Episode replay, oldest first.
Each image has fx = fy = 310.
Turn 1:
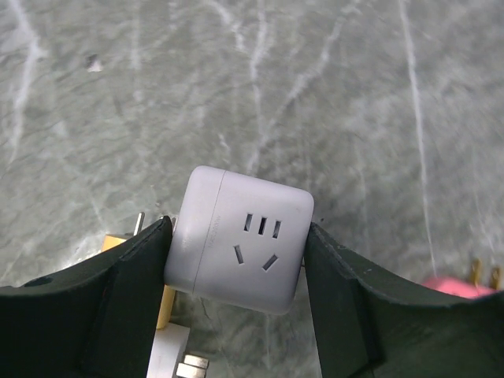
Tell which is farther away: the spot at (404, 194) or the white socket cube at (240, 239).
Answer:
The spot at (404, 194)
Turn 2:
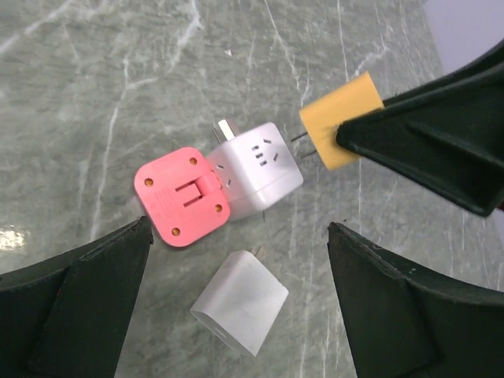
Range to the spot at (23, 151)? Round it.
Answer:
~19 centimeters
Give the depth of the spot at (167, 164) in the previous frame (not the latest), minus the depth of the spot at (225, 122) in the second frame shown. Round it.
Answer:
-8 centimeters
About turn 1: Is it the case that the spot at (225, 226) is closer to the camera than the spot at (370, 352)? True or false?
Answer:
False
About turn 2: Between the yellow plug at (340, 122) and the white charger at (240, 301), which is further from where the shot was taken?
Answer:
The white charger
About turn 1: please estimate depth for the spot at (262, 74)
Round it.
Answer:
~20 centimeters
